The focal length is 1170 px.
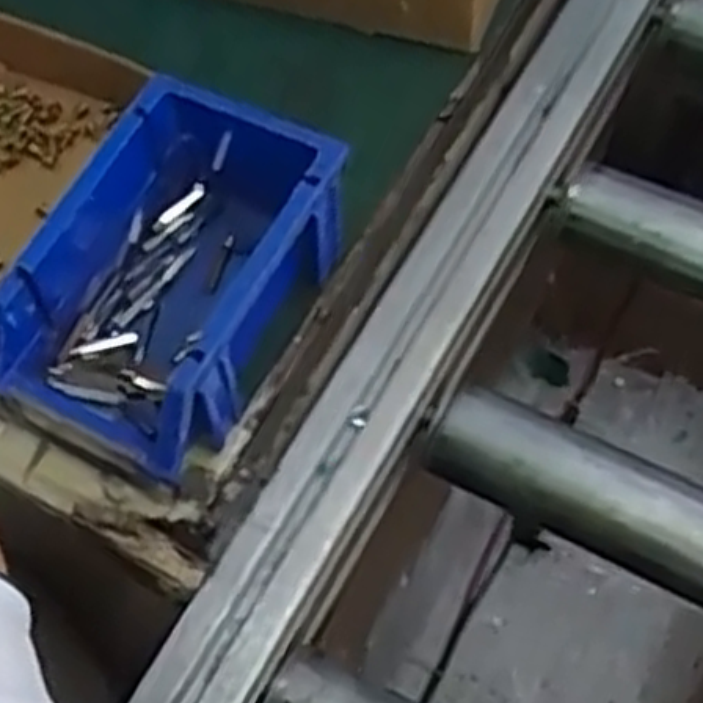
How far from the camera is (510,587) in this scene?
1.203 metres

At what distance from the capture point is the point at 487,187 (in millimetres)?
590

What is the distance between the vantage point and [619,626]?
3.895 feet

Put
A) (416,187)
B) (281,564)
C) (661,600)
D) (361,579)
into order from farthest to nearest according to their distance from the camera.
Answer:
(661,600) > (361,579) > (416,187) > (281,564)

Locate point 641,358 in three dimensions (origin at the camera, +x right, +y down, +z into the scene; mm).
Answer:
(305, 7, 1270)

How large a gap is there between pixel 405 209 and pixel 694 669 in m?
0.736

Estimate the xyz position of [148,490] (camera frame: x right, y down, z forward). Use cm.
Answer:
(-8.7, 6.0, 49.9)

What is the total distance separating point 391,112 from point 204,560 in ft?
0.881

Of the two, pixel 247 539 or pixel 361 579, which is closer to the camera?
pixel 247 539

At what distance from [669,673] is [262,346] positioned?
0.775m

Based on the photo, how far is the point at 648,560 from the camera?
0.547 meters

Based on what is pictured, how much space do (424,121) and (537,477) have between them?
198 mm

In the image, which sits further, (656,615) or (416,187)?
(656,615)

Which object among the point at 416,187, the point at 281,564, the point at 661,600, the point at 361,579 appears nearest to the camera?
the point at 281,564

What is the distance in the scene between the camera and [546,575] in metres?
1.193

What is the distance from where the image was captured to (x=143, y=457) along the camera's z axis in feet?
1.563

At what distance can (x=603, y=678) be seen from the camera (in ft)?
3.953

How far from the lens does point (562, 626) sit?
1.206 m

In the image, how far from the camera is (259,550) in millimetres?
510

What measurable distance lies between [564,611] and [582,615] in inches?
0.73

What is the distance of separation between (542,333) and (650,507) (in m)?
0.801

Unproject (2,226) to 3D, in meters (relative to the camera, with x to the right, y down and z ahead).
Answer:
(-0.178, -0.064, 0.582)

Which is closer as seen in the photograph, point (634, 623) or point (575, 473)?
point (575, 473)
